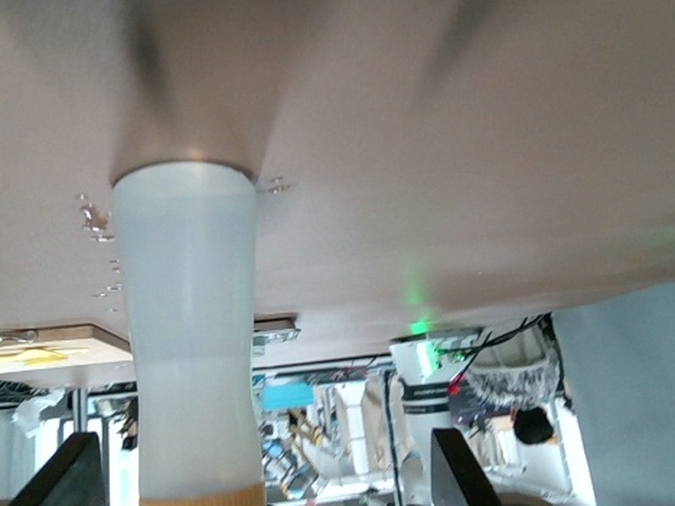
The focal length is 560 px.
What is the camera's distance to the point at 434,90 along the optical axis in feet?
0.704

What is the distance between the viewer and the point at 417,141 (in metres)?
0.259

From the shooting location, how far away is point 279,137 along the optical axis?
0.776 feet

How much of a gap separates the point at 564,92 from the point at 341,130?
0.092m

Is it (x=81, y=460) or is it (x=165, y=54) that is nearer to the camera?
(x=81, y=460)

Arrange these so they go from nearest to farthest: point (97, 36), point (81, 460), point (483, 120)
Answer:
point (81, 460) < point (97, 36) < point (483, 120)

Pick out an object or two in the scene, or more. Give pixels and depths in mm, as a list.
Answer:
- bottle [191, 359]: 229 mm

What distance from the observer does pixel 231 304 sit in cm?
24.5

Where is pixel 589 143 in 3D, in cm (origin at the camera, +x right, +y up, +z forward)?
(12.8, 5.6, 29.0)

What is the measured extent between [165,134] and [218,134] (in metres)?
0.021

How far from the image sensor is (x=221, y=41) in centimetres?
16.7

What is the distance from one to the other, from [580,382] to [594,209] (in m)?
1.919

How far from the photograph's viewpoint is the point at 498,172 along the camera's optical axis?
31.3 centimetres

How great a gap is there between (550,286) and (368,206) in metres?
0.540

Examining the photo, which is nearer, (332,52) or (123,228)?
(332,52)

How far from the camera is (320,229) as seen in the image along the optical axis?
0.381 m

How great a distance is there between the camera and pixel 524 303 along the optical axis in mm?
1006

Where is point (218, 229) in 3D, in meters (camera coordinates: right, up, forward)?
(-0.053, 0.010, 0.244)
